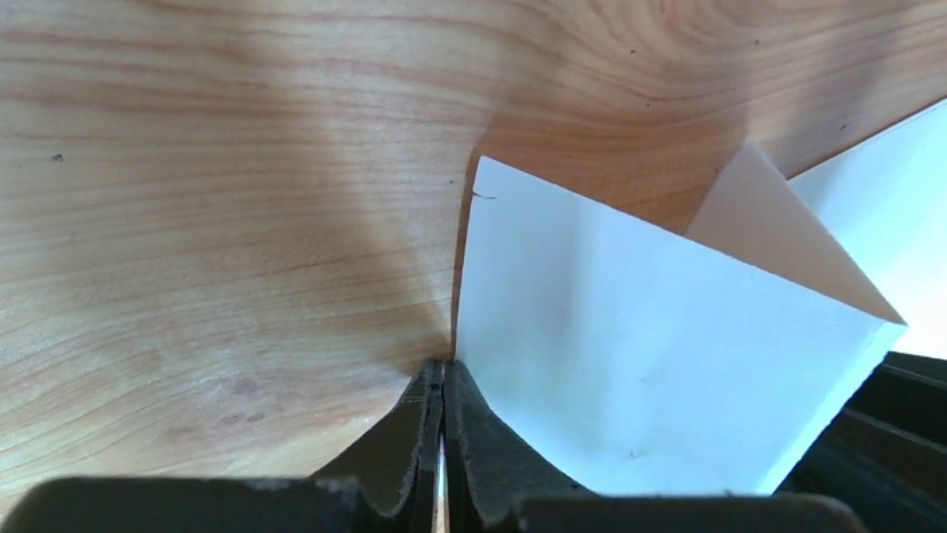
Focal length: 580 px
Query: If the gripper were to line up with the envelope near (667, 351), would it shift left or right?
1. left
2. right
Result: 2. right
